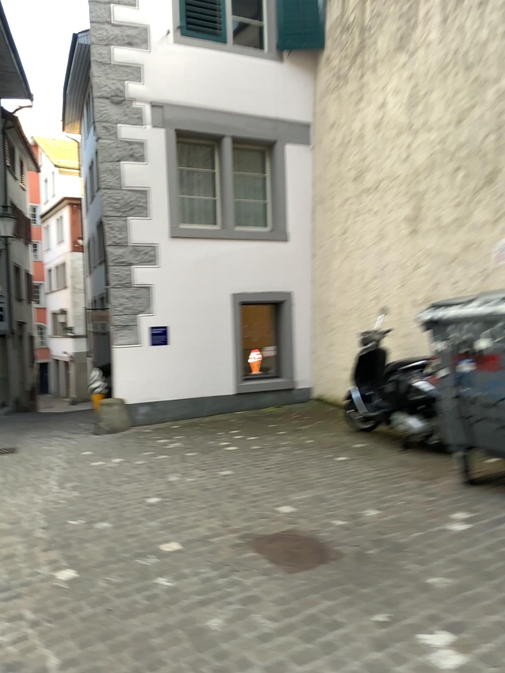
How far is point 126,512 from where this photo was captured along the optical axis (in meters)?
3.93

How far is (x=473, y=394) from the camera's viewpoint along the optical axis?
363 centimetres

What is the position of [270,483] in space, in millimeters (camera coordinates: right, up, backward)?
(152, -1200, -4328)

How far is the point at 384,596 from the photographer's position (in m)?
2.42

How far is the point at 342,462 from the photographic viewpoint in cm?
480

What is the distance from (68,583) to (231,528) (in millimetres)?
991

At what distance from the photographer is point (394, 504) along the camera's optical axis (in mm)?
3566

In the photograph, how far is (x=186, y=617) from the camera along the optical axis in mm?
2418

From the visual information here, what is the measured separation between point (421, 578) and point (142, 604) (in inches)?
50.5

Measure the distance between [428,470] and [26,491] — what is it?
3.34 metres

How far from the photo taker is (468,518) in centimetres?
321

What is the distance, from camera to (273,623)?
2314 millimetres

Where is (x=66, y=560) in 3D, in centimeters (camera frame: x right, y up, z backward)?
(-106, -132, -318)

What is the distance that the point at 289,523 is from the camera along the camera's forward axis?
3.43 metres

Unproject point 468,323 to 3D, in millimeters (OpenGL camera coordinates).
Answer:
(1465, 39, -3768)
